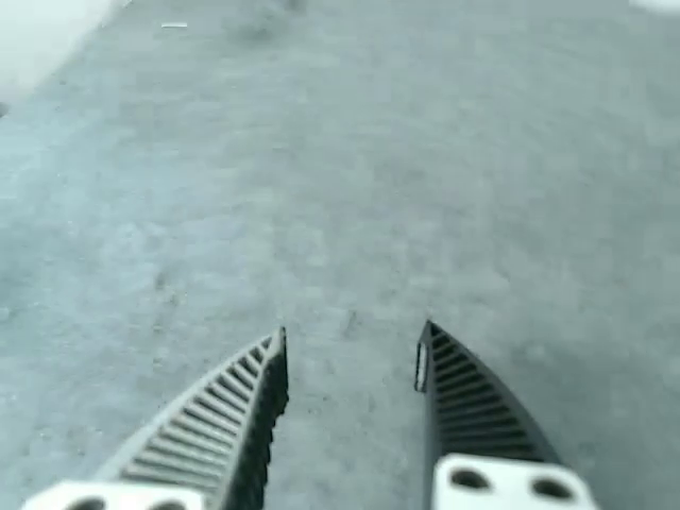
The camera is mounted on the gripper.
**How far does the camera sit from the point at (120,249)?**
0.239 m

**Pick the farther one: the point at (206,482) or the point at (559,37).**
The point at (559,37)

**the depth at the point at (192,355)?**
0.214 m

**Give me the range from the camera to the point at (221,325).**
0.220 m

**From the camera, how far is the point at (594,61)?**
0.286 m

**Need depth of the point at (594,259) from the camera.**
0.232 m

